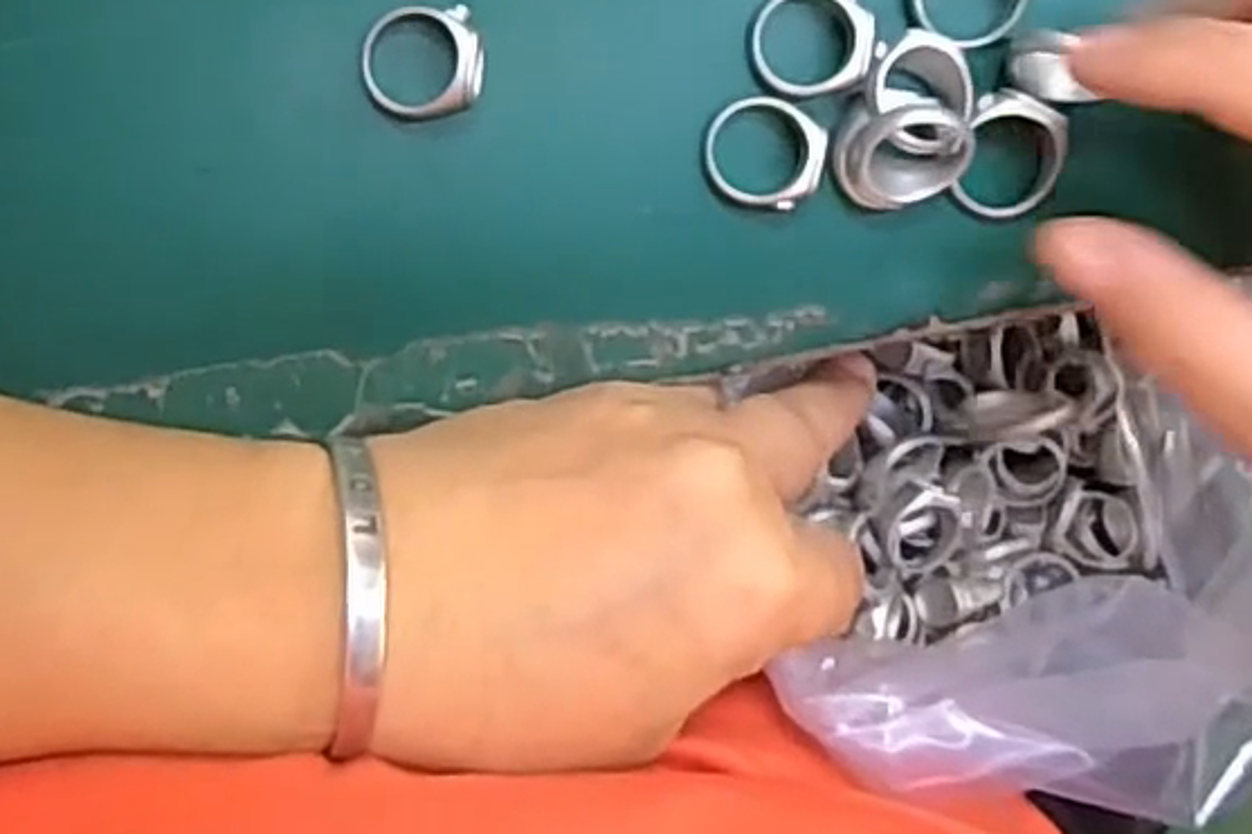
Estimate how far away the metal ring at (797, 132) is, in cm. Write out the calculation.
Endpoints: (699, 153), (828, 153)
True size ≈ 2.6 cm
Size in the image = 828 - 699 = 129 px
Focal length ≈ 1280 px
Distance = focal length * true size / size in the image = 1280 * 2.6 / 129 = 25.8 cm
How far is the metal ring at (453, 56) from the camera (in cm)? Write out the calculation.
Endpoints: (357, 65), (485, 65)
True size ≈ 2.5 cm
Size in the image = 485 - 357 = 128 px
Distance = focal length * true size / size in the image = 1280 * 2.5 / 128 = 25.0 cm
